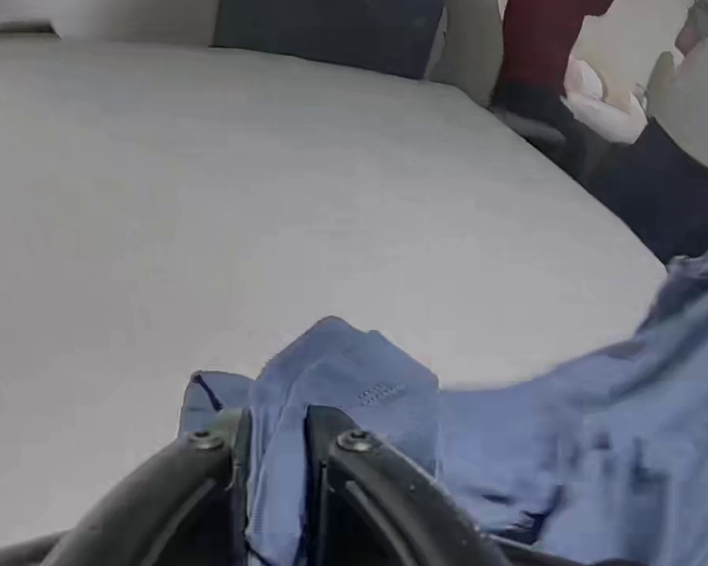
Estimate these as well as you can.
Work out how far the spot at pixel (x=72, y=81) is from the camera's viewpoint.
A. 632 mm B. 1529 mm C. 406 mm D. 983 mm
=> A
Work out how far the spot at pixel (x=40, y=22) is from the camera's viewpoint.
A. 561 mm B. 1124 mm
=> B
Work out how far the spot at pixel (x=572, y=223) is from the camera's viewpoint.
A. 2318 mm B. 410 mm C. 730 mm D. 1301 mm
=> C
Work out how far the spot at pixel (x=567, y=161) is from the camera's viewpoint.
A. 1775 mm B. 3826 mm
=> A
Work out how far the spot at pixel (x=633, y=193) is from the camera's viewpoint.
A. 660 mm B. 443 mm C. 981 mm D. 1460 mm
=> D
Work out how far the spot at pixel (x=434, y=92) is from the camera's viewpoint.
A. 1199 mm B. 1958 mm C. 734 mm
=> A
